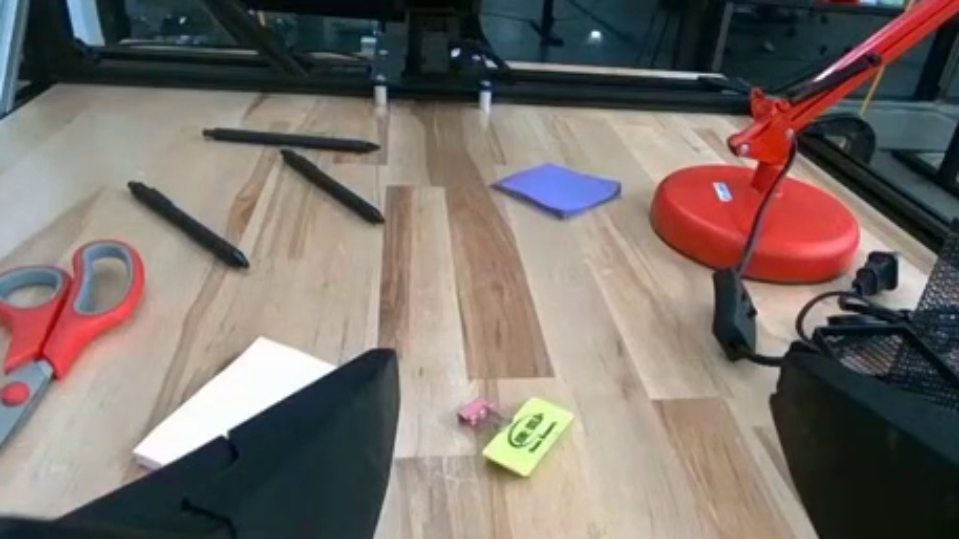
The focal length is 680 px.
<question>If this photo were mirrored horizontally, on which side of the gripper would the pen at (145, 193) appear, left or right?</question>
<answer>right</answer>
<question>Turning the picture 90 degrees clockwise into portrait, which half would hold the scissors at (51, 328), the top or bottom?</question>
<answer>top</answer>
